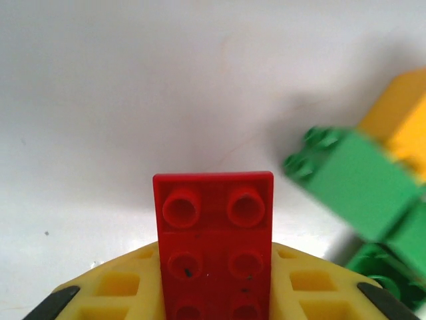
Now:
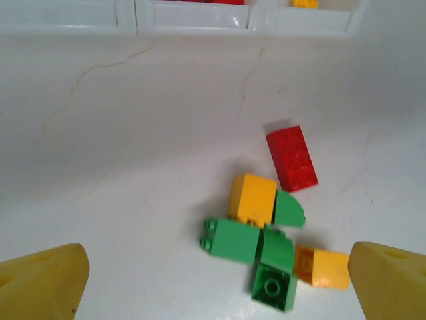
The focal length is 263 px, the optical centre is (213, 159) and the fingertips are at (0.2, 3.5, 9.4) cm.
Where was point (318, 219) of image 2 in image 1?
out of view
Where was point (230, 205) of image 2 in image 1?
[370, 117]
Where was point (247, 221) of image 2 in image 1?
[400, 159]
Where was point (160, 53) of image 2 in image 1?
out of view
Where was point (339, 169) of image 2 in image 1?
out of view
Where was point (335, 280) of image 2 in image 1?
out of view
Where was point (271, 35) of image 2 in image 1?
out of view
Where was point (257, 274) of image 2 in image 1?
[361, 253]
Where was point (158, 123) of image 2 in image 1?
out of view
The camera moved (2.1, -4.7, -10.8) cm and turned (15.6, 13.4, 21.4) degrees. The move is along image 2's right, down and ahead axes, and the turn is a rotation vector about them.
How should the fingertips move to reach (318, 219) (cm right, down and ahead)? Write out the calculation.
Match in image 1: out of view, so can't triangulate
Estimated depth ≈ 27.6 cm
Right of the camera = (x - centre x) · depth / focal length = (318 - 213) · 27.6 / 263 = 11.0 cm
Down from the camera = (y - centre y) · depth / focal length = (219 - 159) · 27.6 / 263 = 6.3 cm
From the fingertips = (right, down, depth) - fingertips = (11.0, 6.3, 27.6) - (0.2, 3.5, 9.4) = (10.8, 2.8, 18.2) cm
Would the fingertips close on that exact spot? no
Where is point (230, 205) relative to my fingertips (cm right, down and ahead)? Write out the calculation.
Match in image 1: (370, 117)
Lens distortion: small
Corrected for the turn = (370, 117) rotated by (-15.6, -13.4, -21.4) degrees = (284, 151)
Disparity in x = 284 - 230 = 54 px
Pixels from centre = 284 - 213 = 71 px
Depth = (focal length · move right - pixels from centre · move ahead) / disparity = (263 · 2.1 - 71 · (-10.8)) / 54 = (552.3 - (-766.8)) / 54 = 1319.1 / 54 = 24.4 cm
Right of the camera = (x - centre x) · depth / focal length = (230 - 213) · 24.4 / 263 = 1.6 cm
Down from the camera = (y - centre y) · depth / focal length = (205 - 159) · 24.4 / 263 = 4.3 cm
From the fingertips = (right, down, depth) - fingertips = (1.6, 4.3, 24.4) - (0.2, 3.5, 9.4) = (1.4, 0.8, 15.0) cm
Would the fingertips close on that exact spot? no
